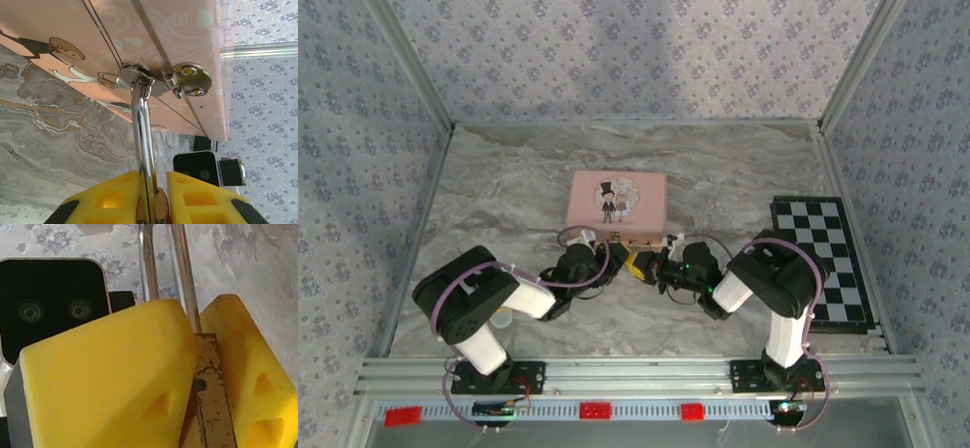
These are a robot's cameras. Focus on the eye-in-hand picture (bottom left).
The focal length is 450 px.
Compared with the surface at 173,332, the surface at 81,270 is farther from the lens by 4 inches.
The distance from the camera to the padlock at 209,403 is 4 inches.
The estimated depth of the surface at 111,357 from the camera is 3 inches.
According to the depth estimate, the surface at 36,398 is 4 inches from the camera.
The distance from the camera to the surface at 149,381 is 3 inches.
